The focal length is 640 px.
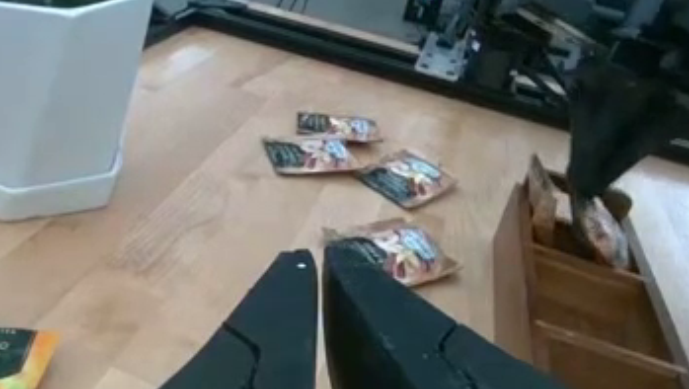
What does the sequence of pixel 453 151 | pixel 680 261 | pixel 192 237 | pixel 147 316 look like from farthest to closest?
1. pixel 453 151
2. pixel 680 261
3. pixel 192 237
4. pixel 147 316

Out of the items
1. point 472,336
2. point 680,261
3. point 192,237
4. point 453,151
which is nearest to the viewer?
point 472,336

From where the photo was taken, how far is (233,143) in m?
0.53

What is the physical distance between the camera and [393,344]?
0.07 meters

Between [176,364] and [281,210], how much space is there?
16.7 centimetres

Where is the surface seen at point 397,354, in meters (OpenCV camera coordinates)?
(0.005, 0.017, 0.071)

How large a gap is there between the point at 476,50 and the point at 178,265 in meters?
0.49

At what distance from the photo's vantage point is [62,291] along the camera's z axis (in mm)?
334

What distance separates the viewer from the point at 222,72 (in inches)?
25.95

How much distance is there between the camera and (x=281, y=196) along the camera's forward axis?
47.5 cm

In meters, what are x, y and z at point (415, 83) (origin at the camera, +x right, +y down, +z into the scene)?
(0.080, -0.130, 0.759)

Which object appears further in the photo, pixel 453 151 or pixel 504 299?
pixel 453 151

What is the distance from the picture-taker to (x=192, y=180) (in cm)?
46.4

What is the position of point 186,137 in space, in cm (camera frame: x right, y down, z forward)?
(-13.3, -4.8, 51.9)

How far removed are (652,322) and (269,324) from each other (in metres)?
0.35

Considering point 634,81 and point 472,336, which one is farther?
point 634,81

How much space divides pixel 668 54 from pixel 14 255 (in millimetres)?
373

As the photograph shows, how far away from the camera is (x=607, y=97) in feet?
1.23

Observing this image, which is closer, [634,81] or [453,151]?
[634,81]

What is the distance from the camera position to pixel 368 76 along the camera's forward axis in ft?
2.48

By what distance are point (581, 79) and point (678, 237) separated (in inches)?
10.29

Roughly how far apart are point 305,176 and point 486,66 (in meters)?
0.33

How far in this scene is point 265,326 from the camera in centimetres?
7.5
